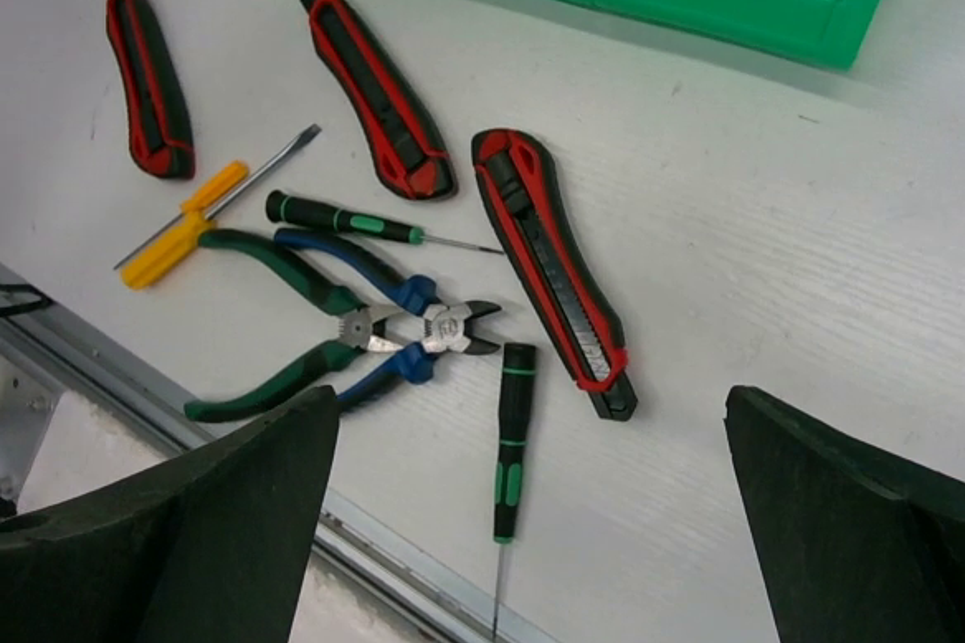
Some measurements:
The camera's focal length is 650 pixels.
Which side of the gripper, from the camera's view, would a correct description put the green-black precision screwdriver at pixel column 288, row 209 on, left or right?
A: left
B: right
A
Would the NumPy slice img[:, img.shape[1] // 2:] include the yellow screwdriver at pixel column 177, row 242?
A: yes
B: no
B
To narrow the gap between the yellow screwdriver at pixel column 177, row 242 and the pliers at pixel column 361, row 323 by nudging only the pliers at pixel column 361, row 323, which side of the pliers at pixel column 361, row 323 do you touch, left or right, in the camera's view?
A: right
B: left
A
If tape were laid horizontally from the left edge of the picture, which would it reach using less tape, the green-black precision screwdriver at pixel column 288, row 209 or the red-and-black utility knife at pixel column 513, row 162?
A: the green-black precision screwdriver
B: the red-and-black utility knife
A
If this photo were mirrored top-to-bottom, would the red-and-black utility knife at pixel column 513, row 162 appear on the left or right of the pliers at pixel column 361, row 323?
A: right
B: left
A
